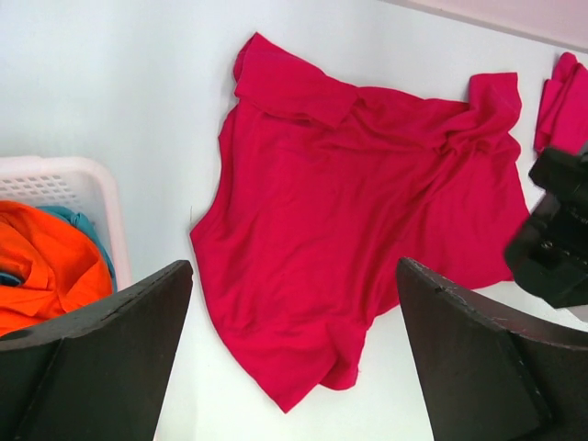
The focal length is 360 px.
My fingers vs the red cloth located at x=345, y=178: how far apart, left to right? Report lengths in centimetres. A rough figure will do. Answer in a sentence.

With respect to the gripper tips, the lateral displacement of the red cloth located at x=345, y=178 is 7 cm right.

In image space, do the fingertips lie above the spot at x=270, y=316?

Yes.

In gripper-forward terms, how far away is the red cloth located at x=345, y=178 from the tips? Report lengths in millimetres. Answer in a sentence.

The forward offset of the red cloth located at x=345, y=178 from the gripper's fingertips along the gripper's pointing direction is 303 mm.

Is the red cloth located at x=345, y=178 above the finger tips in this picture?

Yes.

